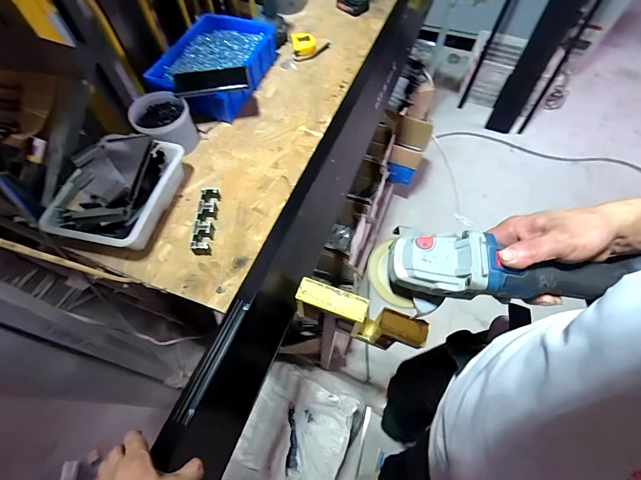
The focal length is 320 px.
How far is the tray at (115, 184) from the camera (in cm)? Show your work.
Edges: (146, 135), (85, 241)
Real size ≈ 23.0 cm
Size in the image = √((146 − 85)² + (241 − 135)²) = 122 px
Distance from the camera = focal length × real size / size in the image = 320 × 23.0 / 122 = 60.3 cm
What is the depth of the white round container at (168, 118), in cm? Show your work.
Edges: (129, 106), (200, 139)
Real size ≈ 17.0 cm
Size in the image = √((200 − 129)² + (139 − 106)²) = 78 px
Distance from the camera = focal length × real size / size in the image = 320 × 17.0 / 78 = 69.7 cm
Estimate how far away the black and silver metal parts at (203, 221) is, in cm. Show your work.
Edges: (211, 187), (199, 255)
Real size ≈ 13.2 cm
Size in the image = √((211 − 199)² + (255 − 187)²) = 69 px
Distance from the camera = focal length × real size / size in the image = 320 × 13.2 / 69 = 61.2 cm
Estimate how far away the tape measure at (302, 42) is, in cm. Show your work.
Edges: (291, 44), (316, 44)
Real size ≈ 6.8 cm
Size in the image = 316 − 291 = 25 px
Distance from the camera = focal length × real size / size in the image = 320 × 6.8 / 25 = 87.0 cm
